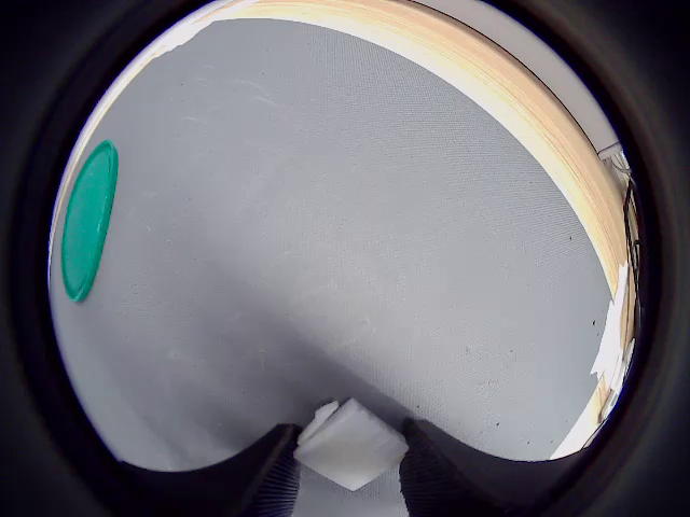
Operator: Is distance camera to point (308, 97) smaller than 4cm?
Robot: No.
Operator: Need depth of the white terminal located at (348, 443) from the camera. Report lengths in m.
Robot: 0.062
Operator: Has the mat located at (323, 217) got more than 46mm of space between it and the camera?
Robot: Yes.
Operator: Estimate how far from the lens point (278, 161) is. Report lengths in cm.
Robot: 8.3
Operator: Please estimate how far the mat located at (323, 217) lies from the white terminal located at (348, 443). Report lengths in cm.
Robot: 6.1
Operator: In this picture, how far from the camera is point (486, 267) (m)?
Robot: 0.084
